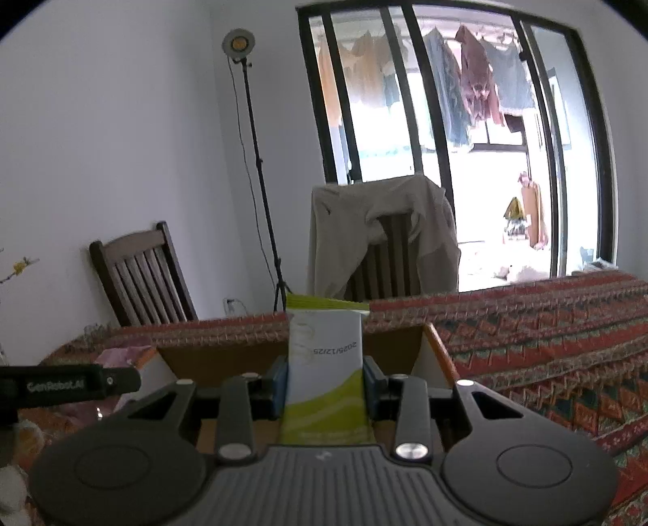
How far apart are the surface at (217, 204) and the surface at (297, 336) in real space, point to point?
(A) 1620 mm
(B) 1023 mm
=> (A)
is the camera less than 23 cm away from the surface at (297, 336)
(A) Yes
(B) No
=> (A)
